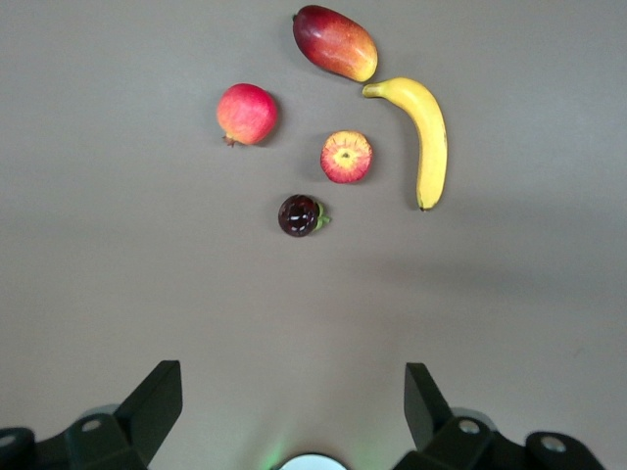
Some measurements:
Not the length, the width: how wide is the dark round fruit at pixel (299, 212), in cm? Roughly 5.6 centimetres.
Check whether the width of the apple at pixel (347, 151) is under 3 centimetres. Nope.
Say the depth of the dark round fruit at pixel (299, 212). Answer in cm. Close to 53.1 centimetres.
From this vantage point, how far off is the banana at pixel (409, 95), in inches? I'd say 19.4 inches.
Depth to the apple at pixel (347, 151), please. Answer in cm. I'd estimate 49.1 centimetres.
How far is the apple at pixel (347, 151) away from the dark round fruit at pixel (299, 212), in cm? About 10.8 centimetres.
